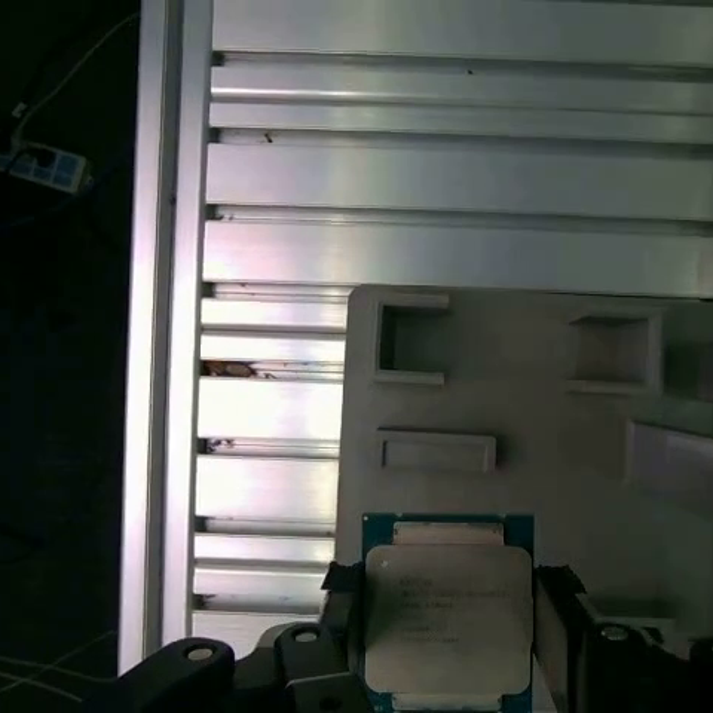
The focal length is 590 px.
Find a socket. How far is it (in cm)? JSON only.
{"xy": [66, 174], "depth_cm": 109.8}
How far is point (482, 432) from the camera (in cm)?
29.1
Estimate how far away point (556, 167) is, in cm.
29.7
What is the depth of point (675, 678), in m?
0.100
